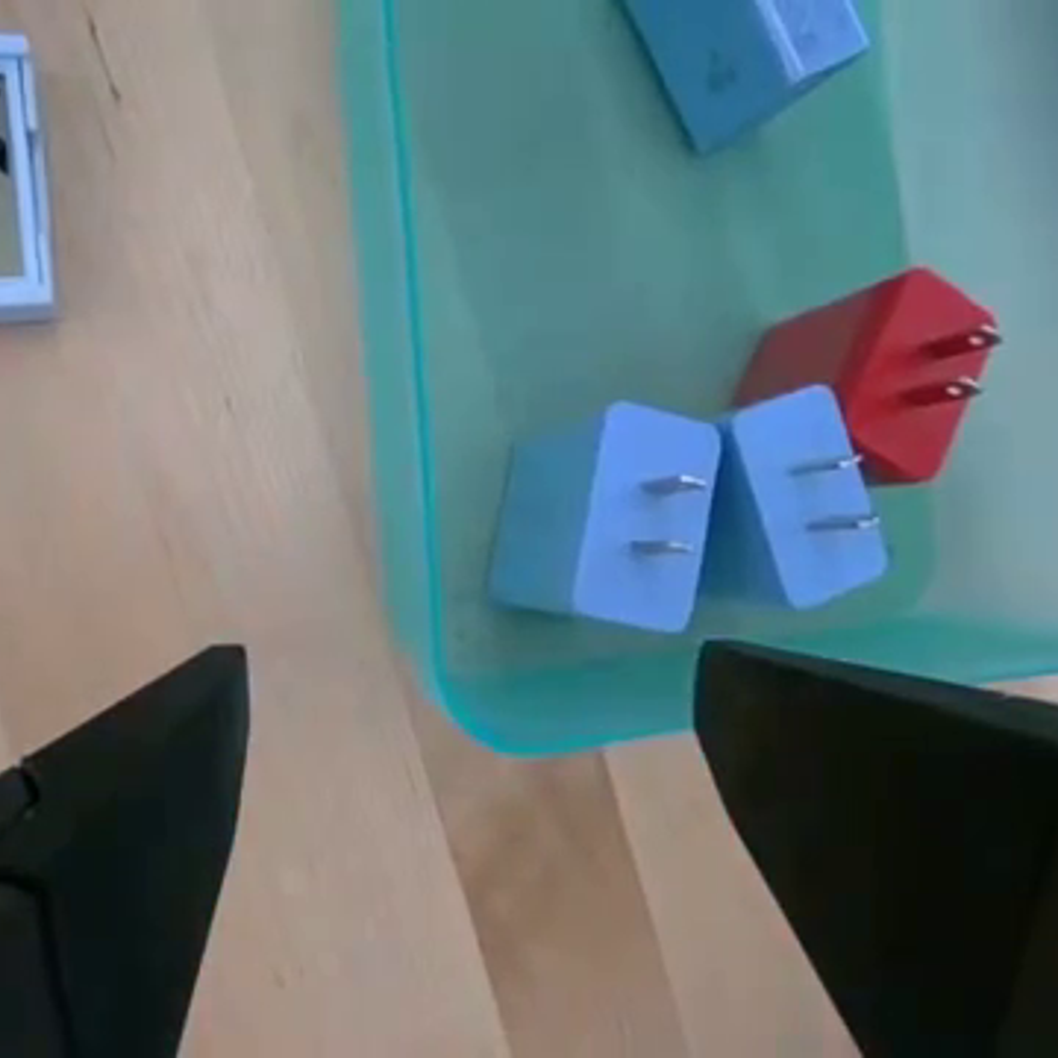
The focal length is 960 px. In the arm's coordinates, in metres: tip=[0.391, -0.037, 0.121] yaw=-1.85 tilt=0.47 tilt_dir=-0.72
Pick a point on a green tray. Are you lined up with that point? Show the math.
Green tray: pixel (636, 289)
Where the gripper would land: (327, 635)
Gap right in the picture: about 0.086 m
Gap up in the picture: about 0.095 m
Picture right, in the arm's axes = (cos(yaw), sin(yaw)) = (cos(-1.85), sin(-1.85)) = (-0.276, -0.961)
Picture up, in the arm's axes = (-sin(yaw), cos(yaw)) = (0.961, -0.276)
Move = gap right * picture right + gap up * picture up = 0.086 * (-0.276, -0.961) + 0.095 * (0.961, -0.276) = (0.068, -0.109) m
Goal = tip + move = (0.391, -0.037) + (0.068, -0.109) = (0.459, -0.146) m
Length of the move = sqrt(0.068^2 + (-0.109)^2) = 0.128 m
Lined up (within 0.02 m)? 0.128 >= 0.02, so no
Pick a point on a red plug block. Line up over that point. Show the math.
Red plug block: pixel (891, 374)
Where the gripper would land: (327, 635)
Gap right in the picture: about 0.121 m
Gap up in the picture: about 0.062 m
Picture right, in the arm's axes = (cos(yaw), sin(yaw)) = (cos(-1.85), sin(-1.85)) = (-0.276, -0.961)
Picture up, in the arm's axes = (-sin(yaw), cos(yaw)) = (0.961, -0.276)
Move = gap right * picture right + gap up * picture up = 0.121 * (-0.276, -0.961) + 0.062 * (0.961, -0.276) = (0.026, -0.133) m
Goal = tip + move = (0.391, -0.037) + (0.026, -0.133) = (0.417, -0.170) m
Length of the move = sqrt(0.026^2 + (-0.133)^2) = 0.136 m
Lined up before the move (within 0.02 m)? 0.136 >= 0.02, so no
